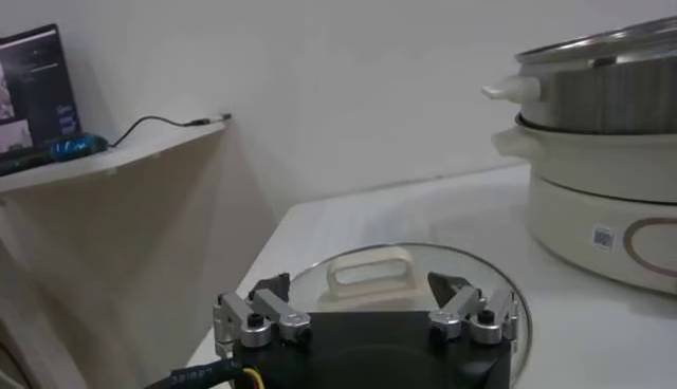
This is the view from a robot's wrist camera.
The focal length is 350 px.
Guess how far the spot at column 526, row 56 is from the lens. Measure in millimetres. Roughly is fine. approx. 350 mm
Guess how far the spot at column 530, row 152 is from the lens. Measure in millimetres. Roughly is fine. approx. 358 mm
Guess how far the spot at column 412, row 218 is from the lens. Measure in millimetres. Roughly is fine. approx. 569 mm
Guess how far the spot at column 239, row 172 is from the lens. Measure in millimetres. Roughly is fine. approx. 762 mm
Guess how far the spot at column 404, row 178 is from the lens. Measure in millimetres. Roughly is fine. approx. 728 mm
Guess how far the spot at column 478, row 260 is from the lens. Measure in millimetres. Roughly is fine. approx. 411 mm
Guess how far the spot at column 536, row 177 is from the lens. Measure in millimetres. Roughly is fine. approx. 386 mm
